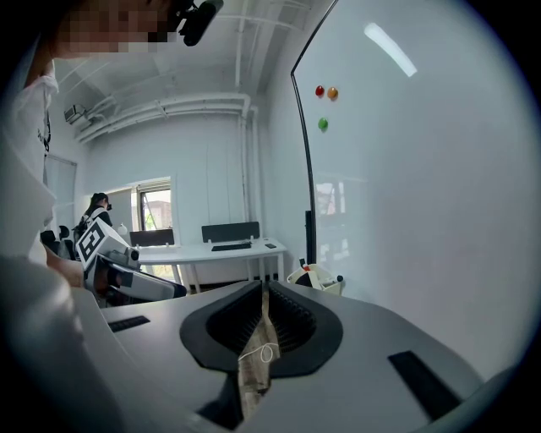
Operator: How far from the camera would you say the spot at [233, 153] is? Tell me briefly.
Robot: Roughly 1.83 m from the viewpoint.
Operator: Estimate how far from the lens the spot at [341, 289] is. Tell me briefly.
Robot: About 0.26 m from the camera.
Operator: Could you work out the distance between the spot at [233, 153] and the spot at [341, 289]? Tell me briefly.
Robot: Around 2.09 m.
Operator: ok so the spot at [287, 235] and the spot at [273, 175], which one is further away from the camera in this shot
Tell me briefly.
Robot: That's the spot at [273, 175].
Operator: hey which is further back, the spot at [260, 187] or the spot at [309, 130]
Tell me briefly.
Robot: The spot at [260, 187] is further.
